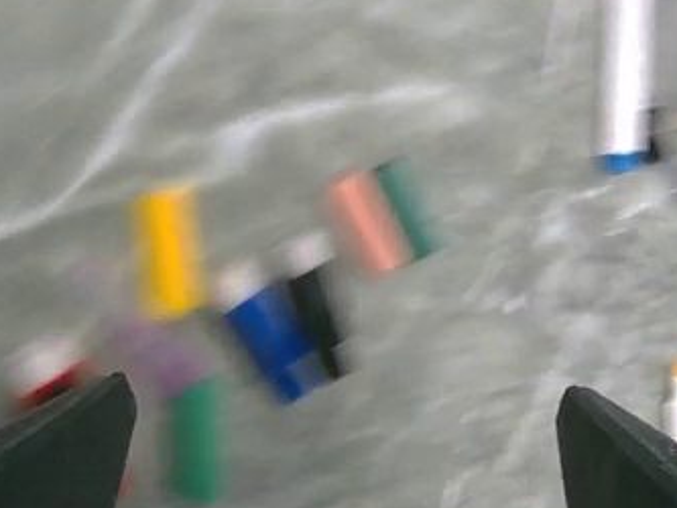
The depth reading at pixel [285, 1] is 22.7 centimetres.
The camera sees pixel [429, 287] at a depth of 25.9 centimetres.
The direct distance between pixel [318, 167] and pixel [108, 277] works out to 6.9 centimetres.
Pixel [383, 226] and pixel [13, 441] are 14.3 centimetres apart.
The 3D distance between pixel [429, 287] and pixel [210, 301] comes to 8.0 centimetres.
